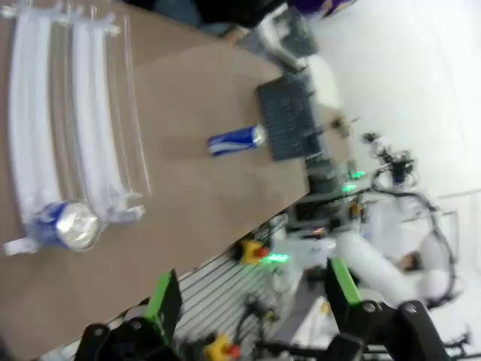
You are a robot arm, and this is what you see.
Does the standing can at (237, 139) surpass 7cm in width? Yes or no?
no

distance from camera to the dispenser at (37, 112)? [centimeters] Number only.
29.9

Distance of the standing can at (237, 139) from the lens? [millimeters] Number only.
603

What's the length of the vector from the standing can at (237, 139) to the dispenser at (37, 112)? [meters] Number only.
0.415

